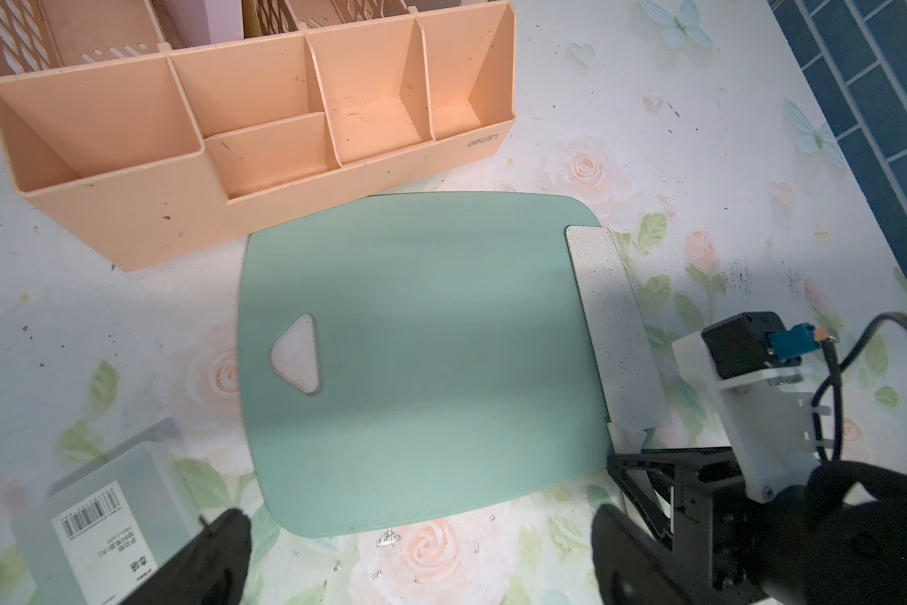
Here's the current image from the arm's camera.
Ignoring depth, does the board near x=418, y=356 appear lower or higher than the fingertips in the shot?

The board near x=418, y=356 is higher in the shot.

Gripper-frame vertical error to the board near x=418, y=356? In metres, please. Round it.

Go 0.08 m down.

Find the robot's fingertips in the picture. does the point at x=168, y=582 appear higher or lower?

In the picture, the point at x=168, y=582 appears lower than the robot's fingertips.

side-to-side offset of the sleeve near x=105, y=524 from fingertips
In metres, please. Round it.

Looks like 0.18 m left.

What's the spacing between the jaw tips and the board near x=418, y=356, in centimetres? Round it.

It measures 19 cm.

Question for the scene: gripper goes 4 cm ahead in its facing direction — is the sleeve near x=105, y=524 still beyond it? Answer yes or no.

yes

